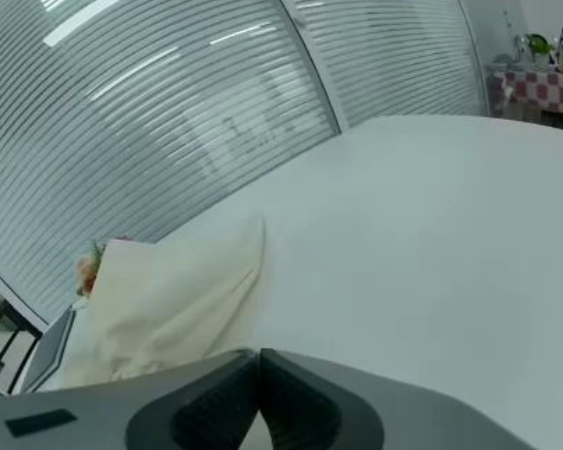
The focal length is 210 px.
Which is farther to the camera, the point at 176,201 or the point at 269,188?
the point at 176,201

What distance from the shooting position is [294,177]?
1.342 ft

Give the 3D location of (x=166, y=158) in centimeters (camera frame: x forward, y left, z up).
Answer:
(43.6, 26.1, 16.0)

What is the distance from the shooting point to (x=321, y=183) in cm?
33.4

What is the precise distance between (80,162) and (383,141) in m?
0.659

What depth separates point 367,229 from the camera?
199mm

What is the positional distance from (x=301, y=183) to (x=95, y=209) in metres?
0.480

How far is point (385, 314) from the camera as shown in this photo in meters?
0.123

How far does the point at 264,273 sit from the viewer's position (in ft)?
0.667

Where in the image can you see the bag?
[172,297]

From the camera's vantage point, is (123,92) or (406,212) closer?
(406,212)

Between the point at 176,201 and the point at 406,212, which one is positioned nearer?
the point at 406,212

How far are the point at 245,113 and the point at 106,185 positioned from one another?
0.373m

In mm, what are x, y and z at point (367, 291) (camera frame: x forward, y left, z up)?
(142, -63, -47)

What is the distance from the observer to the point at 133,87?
1.178 ft

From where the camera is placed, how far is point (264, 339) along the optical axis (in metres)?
0.141

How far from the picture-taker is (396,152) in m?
0.324

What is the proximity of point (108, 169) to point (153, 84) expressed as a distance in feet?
0.719
